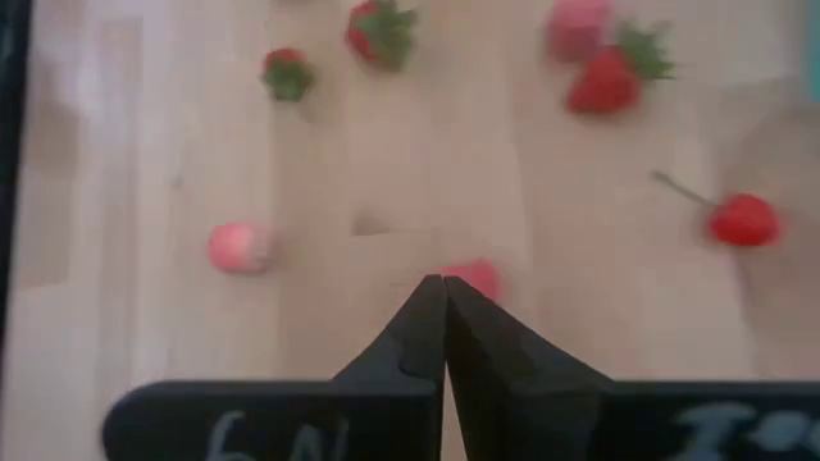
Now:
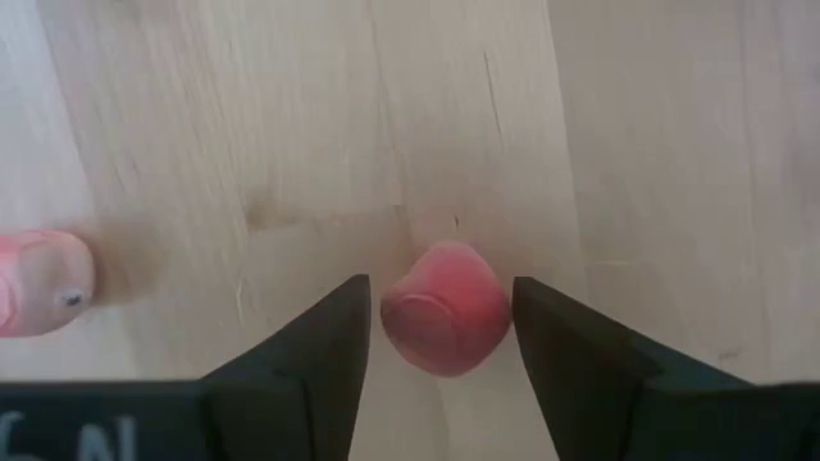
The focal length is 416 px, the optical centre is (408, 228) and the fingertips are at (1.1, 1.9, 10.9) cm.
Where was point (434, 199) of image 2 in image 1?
[454, 228]
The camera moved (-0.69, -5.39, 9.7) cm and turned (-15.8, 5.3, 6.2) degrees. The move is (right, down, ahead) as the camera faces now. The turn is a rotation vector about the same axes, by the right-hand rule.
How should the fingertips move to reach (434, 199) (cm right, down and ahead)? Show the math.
In image 1: (454, 228)
Lens distortion: small
Without the rotation = (454, 228) rotated by (15.8, -5.3, -6.2) degrees = (410, 108)
Parallax in y = 108 − 199 = -91 px
Pixels from centre = 108 − 228 = -120 px
Depth = (focal length × move down − pixels from centre × move ahead) ÷ parallax = (416 × (-5.39) − (-120) × 9.7) ÷ (-91) = (-2242.24 − (-1164)) ÷ (-91) = -1078.24 ÷ (-91) = 11.8 cm
Right of the camera = (x − centre x) × depth ÷ focal length = (434 − 408) × 11.8 ÷ 416 = 0.7 cm
Down from the camera = (y − centre y) × depth ÷ focal length = (199 − 228) × 11.8 ÷ 416 = -0.8 cm
From the fingertips = (right, down, depth) − fingertips = (0.7, -0.8, 11.8) − (1.1, 1.9, 10.9) = (-0.4, -2.7, 0.9) cm
Between the fingers? no
